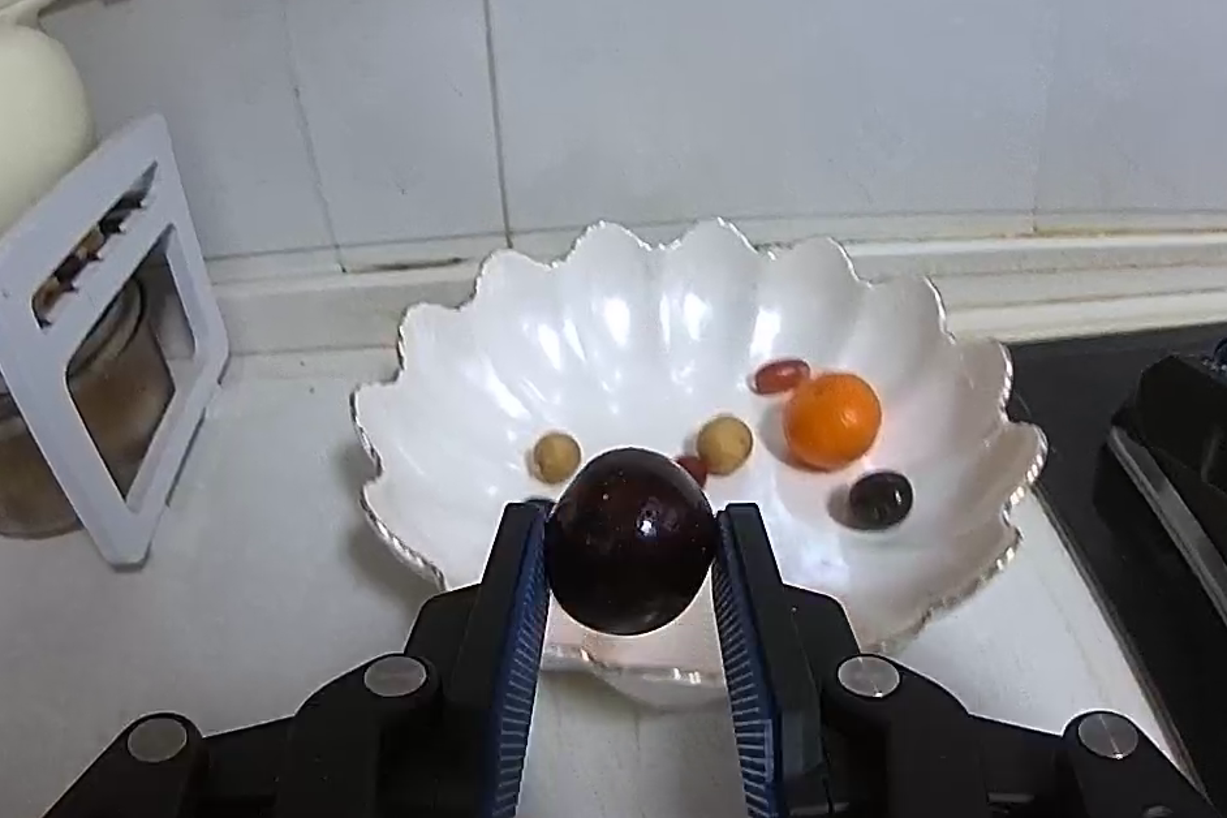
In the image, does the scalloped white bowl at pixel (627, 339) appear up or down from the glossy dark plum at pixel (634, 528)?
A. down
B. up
B
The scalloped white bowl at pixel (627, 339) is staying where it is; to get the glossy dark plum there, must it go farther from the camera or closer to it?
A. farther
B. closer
A
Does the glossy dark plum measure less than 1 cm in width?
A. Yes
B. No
B
